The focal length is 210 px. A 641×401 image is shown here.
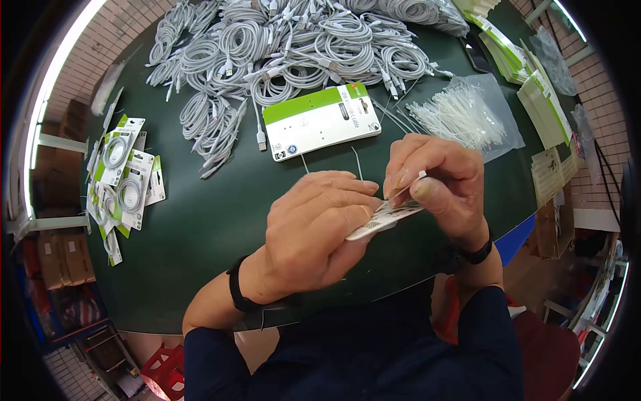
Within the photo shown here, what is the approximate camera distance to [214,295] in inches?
9.60

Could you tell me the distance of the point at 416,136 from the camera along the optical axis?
0.478ft

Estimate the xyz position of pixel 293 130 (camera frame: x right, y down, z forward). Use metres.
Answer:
(-0.043, -0.128, 0.316)

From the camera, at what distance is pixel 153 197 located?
0.350 meters

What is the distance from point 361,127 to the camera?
1.009 feet

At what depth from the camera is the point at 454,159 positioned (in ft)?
0.410

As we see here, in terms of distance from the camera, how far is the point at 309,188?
0.167 metres

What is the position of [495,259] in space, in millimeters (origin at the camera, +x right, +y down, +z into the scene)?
(279, 79, 232)

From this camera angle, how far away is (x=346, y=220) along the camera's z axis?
130mm

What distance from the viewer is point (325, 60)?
273 millimetres

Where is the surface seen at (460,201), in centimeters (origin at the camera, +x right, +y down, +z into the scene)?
(11.7, -0.7, 14.3)

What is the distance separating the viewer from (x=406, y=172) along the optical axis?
0.444 ft

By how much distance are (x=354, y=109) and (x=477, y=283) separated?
1.129ft
